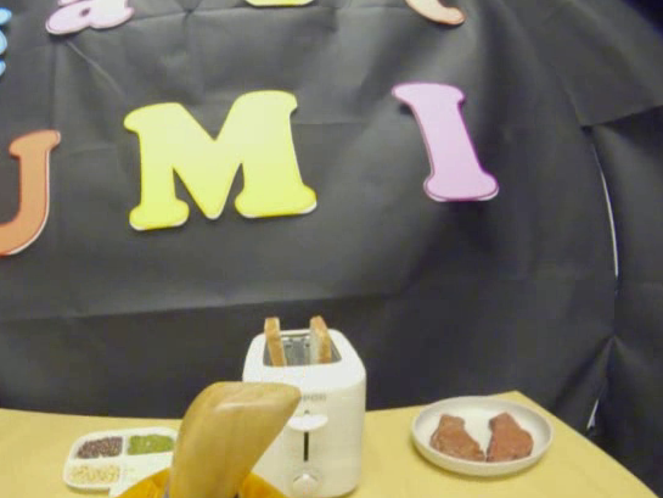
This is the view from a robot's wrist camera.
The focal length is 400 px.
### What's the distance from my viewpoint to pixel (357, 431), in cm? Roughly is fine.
35 cm.

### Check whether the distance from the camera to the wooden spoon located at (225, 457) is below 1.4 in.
Nope.

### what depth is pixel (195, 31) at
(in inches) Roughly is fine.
29 in.

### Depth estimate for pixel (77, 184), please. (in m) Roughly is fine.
0.63 m.

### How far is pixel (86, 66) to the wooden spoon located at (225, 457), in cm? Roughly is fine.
92 cm.

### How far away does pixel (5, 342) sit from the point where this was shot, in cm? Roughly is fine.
55 cm.

